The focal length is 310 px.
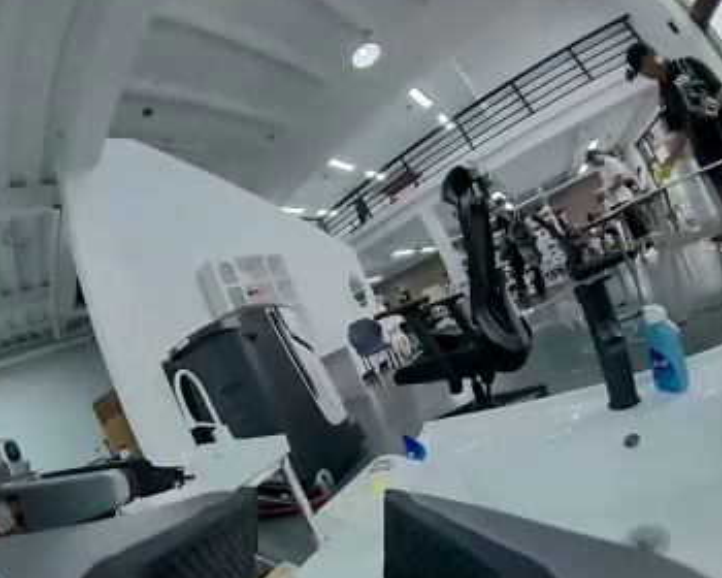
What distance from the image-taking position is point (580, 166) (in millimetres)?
5588

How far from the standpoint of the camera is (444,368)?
1218 millimetres

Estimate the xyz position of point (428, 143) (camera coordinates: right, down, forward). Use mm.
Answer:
(1376, -2929, 6159)

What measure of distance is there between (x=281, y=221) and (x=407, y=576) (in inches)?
170.31

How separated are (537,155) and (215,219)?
5.525m

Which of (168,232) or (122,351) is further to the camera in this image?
(168,232)

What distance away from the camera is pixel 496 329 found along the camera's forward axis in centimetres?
117.0

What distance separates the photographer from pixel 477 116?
538.3 centimetres

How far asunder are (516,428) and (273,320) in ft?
4.520

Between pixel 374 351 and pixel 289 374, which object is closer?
pixel 289 374

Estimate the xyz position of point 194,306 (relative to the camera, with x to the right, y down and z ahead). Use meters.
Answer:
(-1.494, 0.128, 2.563)

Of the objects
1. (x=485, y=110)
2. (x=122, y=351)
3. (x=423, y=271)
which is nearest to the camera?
(x=122, y=351)

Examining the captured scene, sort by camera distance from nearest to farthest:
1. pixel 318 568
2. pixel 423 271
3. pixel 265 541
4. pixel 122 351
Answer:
pixel 318 568
pixel 265 541
pixel 122 351
pixel 423 271

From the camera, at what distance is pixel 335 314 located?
4.027m

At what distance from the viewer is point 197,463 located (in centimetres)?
101.0

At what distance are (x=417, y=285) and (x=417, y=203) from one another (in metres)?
1.659

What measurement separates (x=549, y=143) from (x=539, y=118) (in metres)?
0.501

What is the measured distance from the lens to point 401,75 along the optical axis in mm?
5480

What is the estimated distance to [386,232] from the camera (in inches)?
249.15

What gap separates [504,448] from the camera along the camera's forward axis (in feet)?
1.357

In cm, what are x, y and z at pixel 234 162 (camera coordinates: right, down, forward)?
(-276.9, -294.9, 655.3)

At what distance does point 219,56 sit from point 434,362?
6.030m

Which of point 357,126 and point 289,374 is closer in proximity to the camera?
point 289,374
